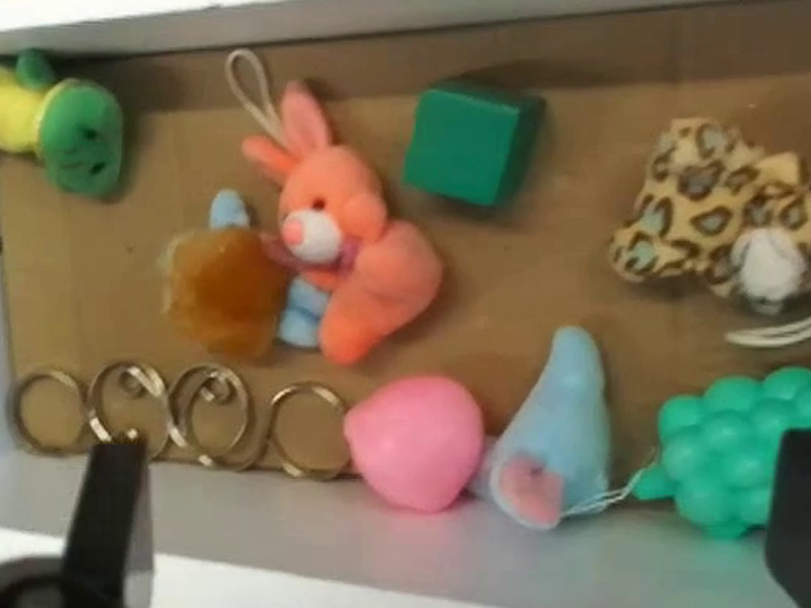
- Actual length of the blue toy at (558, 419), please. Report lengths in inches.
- ~2.1in
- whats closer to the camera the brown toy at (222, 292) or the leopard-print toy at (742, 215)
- the leopard-print toy
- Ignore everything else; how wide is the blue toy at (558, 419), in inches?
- ~1.2in
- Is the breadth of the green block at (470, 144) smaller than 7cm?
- yep
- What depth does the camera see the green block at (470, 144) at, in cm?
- ~33.8cm
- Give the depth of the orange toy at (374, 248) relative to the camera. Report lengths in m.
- ~0.353m
